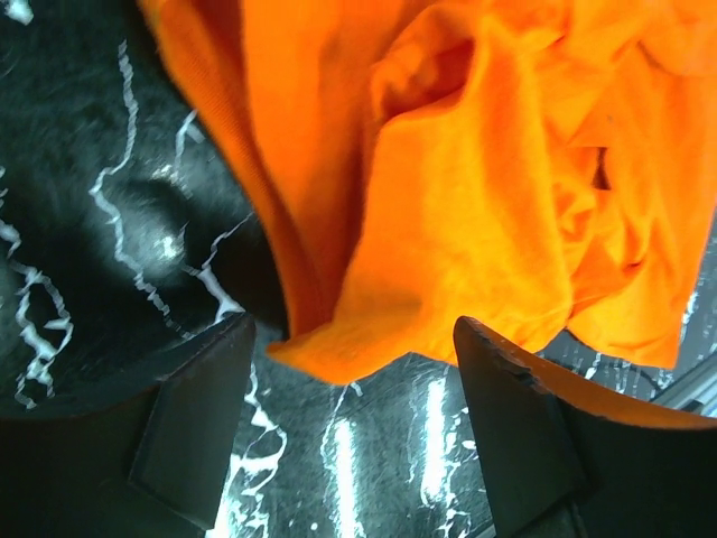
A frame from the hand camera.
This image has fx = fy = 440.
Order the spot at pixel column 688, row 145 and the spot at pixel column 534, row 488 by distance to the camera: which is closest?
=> Between the spot at pixel column 534, row 488 and the spot at pixel column 688, row 145, the nearer to the camera turns out to be the spot at pixel column 534, row 488.
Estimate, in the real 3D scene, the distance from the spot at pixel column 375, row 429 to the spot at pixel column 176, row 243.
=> Measured point to point, the spot at pixel column 375, row 429 and the spot at pixel column 176, row 243 are 13.5cm apart.
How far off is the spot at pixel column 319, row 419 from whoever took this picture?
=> Seen from the camera, the spot at pixel column 319, row 419 lies at a depth of 19.6cm.
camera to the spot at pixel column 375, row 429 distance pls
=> The estimated depth of the spot at pixel column 375, row 429 from the camera is 21.9cm.
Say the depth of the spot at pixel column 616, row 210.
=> The distance from the camera to the spot at pixel column 616, row 210 comes out to 28.4cm.
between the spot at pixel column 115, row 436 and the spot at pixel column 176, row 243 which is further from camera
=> Between the spot at pixel column 115, row 436 and the spot at pixel column 176, row 243, the more distant from the lens is the spot at pixel column 176, row 243.
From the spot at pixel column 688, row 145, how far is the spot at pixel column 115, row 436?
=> From the spot at pixel column 688, row 145 to the spot at pixel column 115, row 436 it is 42.2cm.
